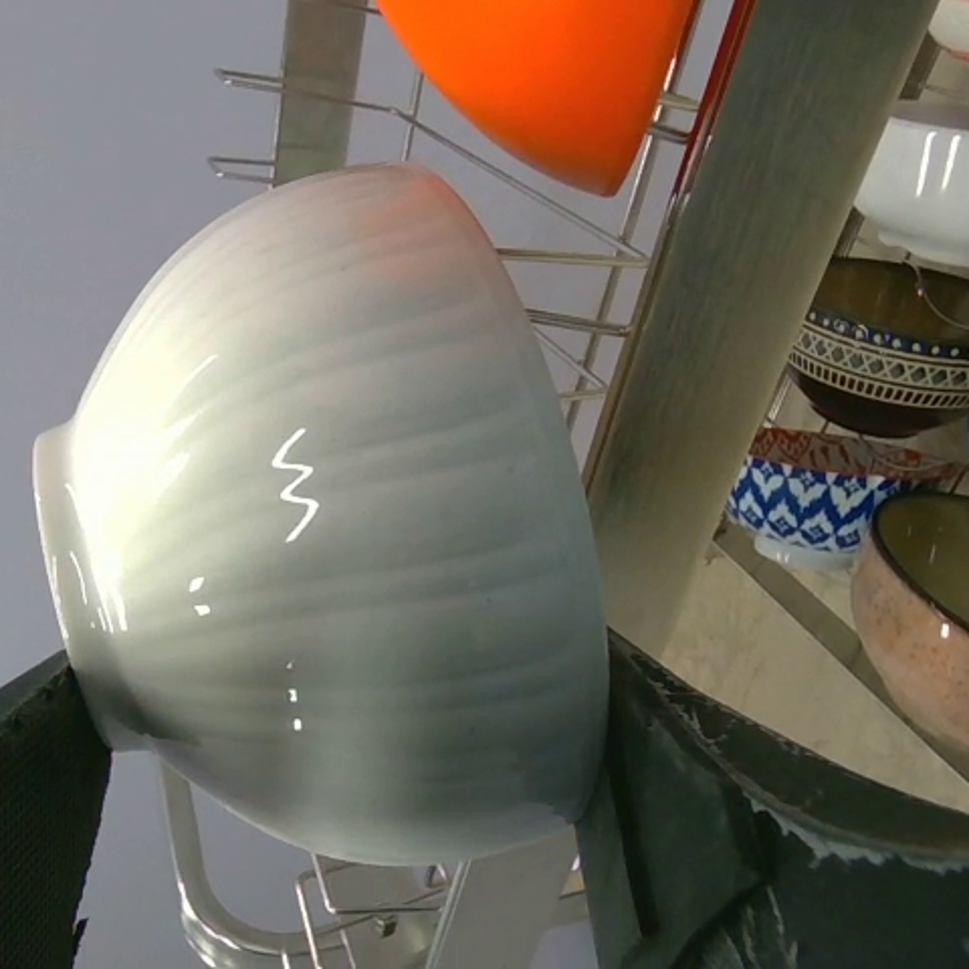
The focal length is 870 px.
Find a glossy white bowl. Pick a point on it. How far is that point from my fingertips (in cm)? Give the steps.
Where the fingertips would meet: pixel (361, 640), depth ≈ 14.8 cm
Glossy white bowl: pixel (313, 515), depth ≈ 9.8 cm
Ahead = object depth − fingertip depth = 9.8 − 14.8 = -5.0 cm
Right of the fingertips ≈ -0.3 cm
Down from the fingertips ≈ -2.2 cm
Total distance = √(ahead² + right² + down²) = √((-5.0)² + (-0.3)² + (-2.2)²) = 5.5 cm
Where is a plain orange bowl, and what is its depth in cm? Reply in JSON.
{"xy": [546, 69], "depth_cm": 10.0}
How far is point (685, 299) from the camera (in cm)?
12.7
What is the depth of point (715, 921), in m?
0.081
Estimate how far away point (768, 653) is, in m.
0.589
